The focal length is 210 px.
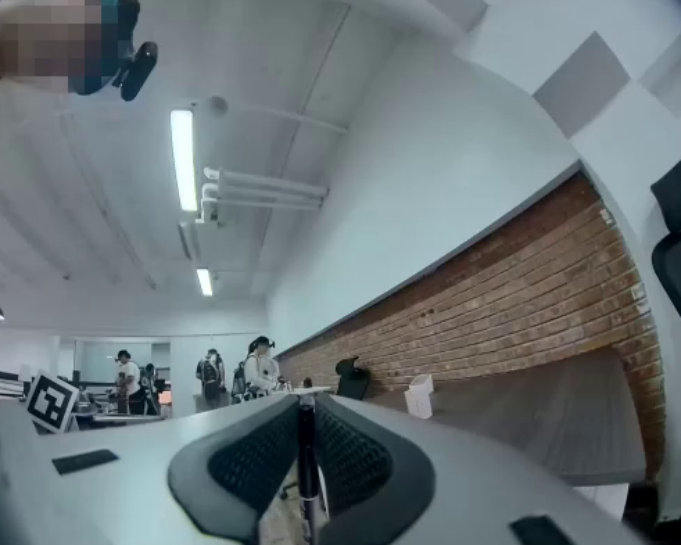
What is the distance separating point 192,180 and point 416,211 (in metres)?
2.117

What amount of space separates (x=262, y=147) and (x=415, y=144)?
67.47 inches

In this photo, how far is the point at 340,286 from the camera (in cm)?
207.4

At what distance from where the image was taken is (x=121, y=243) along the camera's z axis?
8.514 feet

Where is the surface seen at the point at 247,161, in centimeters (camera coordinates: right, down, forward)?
(-107.4, -135.9, 222.1)

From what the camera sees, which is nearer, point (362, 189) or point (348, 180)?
point (362, 189)

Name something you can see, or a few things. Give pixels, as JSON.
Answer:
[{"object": "thin dark marker", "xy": [307, 484]}]

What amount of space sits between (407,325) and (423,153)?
116.9 cm

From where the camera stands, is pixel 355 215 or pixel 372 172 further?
pixel 355 215

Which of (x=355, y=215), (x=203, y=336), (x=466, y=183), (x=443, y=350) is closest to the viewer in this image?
(x=466, y=183)

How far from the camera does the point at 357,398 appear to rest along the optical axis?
5.011ft

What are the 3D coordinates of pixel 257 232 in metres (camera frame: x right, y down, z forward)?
(-1.382, -0.698, 3.318)

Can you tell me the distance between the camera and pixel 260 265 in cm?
400.2

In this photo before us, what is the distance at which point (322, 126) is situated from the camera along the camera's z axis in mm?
1965

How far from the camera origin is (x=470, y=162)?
3.159ft

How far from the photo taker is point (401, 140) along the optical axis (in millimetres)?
1379

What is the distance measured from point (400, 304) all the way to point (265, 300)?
14.940 feet

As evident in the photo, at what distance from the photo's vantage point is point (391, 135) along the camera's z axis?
1.457 meters
